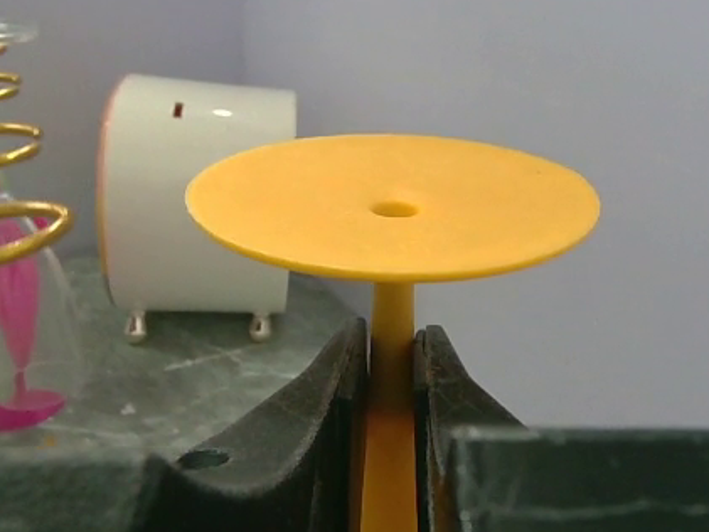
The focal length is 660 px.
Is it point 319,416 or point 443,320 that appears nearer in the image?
point 319,416

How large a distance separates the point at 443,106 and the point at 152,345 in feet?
1.26

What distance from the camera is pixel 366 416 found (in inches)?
4.87

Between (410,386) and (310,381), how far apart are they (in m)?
0.03

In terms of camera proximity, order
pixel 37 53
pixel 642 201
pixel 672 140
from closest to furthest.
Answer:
pixel 672 140
pixel 642 201
pixel 37 53

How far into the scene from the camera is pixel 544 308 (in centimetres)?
53.1

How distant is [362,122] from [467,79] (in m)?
0.17

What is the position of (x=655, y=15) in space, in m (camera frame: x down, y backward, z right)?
(-0.156, -0.392, 0.188)

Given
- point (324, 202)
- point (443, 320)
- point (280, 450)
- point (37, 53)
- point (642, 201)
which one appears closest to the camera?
point (280, 450)

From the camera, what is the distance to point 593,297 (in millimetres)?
483

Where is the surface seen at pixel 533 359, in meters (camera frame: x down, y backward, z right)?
(0.080, -0.554, 0.152)

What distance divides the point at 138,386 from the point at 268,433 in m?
0.60

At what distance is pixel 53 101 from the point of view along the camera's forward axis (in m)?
0.81

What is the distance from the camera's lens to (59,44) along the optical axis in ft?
2.60

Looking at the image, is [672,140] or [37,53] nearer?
[672,140]

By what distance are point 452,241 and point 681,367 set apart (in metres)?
0.39

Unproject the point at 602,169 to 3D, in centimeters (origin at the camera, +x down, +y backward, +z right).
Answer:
(-6.9, -45.2, 17.5)

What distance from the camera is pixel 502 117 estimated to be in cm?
52.8

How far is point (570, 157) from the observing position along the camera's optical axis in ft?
1.56

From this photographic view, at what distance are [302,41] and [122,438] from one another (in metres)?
0.47

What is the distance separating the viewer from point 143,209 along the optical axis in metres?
0.61

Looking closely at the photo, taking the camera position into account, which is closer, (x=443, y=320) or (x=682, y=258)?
(x=682, y=258)

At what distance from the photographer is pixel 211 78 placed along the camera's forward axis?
90.1cm
